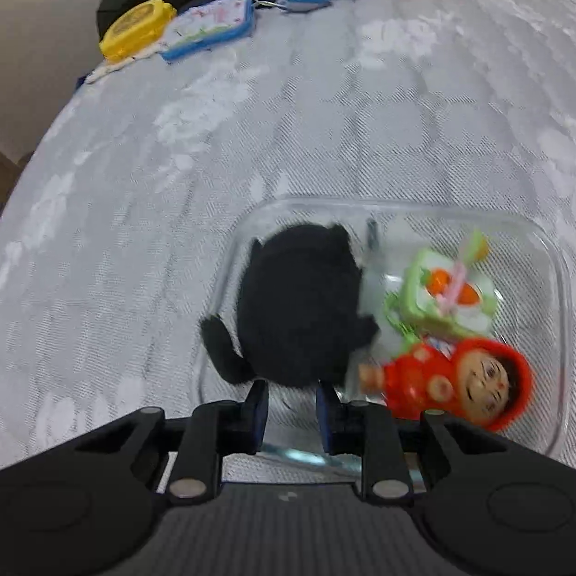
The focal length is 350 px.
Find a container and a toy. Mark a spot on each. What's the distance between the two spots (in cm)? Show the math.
Container: pixel (526, 268), depth ≈ 19.4 cm
Toy: pixel (300, 326), depth ≈ 16.6 cm
Offset in the image plane ≈ 16.1 cm
Depth offset = 19.4 - 16.6 = 2.8 cm
Straight-line distance = √(offset in the image plane² + depth offset²) = √(16.1² + 2.8²) = 16.3 cm
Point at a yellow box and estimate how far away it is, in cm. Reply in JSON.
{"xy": [122, 35], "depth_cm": 43.1}
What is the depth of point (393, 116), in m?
0.27
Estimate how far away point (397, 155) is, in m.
0.25
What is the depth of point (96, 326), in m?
0.27
